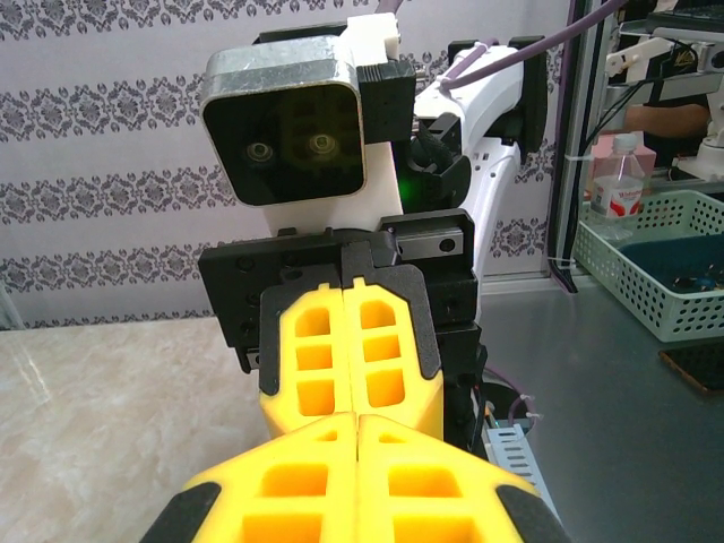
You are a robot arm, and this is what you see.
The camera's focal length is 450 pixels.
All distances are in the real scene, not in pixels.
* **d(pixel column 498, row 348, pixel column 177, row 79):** 0.600m
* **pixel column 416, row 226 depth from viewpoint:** 0.170m
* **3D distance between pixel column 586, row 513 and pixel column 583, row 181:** 0.479m
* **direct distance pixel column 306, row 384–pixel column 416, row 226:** 0.078m
